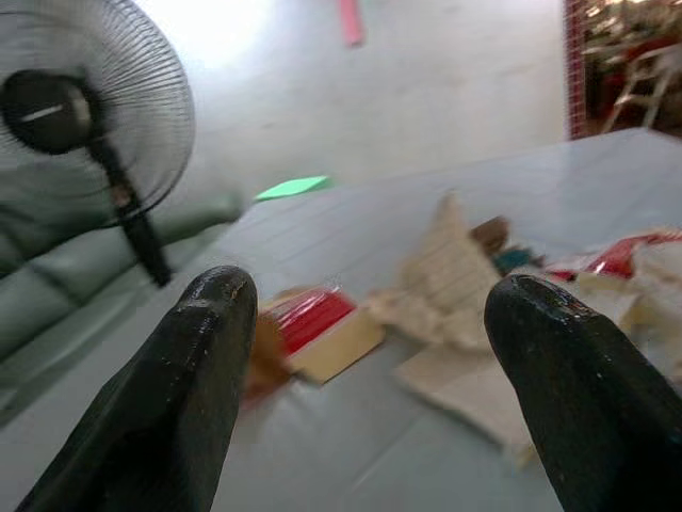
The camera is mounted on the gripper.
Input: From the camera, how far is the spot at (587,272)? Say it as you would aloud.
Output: Ten inches.
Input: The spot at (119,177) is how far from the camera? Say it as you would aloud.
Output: Thirty-one inches.
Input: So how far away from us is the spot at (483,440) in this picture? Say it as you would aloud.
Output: Seven inches.
